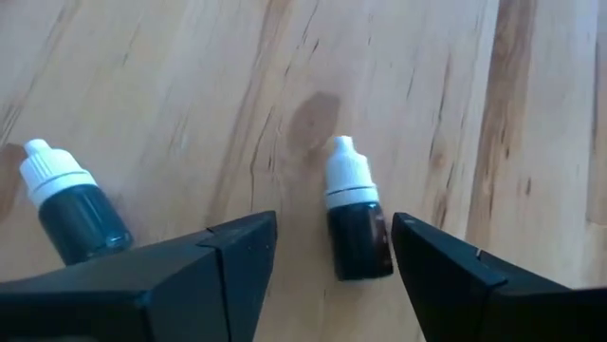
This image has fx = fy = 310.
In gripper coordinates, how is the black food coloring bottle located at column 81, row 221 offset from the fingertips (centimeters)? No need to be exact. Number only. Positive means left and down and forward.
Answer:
(8, -1, -1)
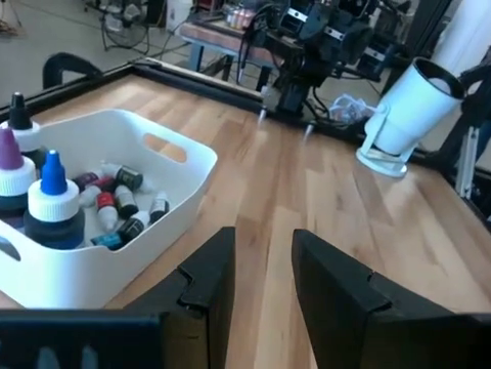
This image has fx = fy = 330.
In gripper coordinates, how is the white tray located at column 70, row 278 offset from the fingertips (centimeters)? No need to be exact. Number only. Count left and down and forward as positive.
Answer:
(11, 6, 7)
